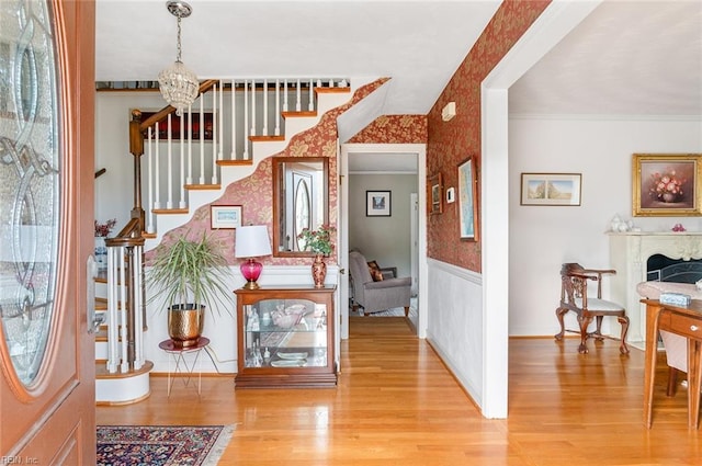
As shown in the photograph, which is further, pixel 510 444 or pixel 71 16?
pixel 510 444

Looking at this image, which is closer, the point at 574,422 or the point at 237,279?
the point at 574,422

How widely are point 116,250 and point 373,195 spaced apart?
5.10 metres

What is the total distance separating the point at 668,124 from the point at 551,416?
12.5 feet

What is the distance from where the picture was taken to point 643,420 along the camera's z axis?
101 inches

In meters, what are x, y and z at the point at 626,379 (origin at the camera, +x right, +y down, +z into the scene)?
(2.28, 1.21, 3.28)

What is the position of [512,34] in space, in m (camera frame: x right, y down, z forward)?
(0.88, -1.08, 2.15)

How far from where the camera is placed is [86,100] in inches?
39.2

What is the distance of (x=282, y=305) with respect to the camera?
10.6 feet

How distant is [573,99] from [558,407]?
2891 mm

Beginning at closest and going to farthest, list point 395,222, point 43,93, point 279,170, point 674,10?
1. point 43,93
2. point 674,10
3. point 279,170
4. point 395,222

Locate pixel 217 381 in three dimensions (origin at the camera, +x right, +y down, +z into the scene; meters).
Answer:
(-1.11, 1.24, 3.31)

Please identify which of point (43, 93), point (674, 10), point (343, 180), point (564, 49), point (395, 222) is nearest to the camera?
point (43, 93)

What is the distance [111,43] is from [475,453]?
3501mm

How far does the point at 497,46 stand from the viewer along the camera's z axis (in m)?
2.37

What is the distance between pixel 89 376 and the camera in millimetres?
1044

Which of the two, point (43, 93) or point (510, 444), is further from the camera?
point (510, 444)

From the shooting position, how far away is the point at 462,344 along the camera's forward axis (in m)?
3.16

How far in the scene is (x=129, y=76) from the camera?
131 inches

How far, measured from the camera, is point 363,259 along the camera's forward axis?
586 centimetres

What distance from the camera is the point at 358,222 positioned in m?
7.55

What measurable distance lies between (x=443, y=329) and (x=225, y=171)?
2448 mm

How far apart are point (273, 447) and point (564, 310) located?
346 cm
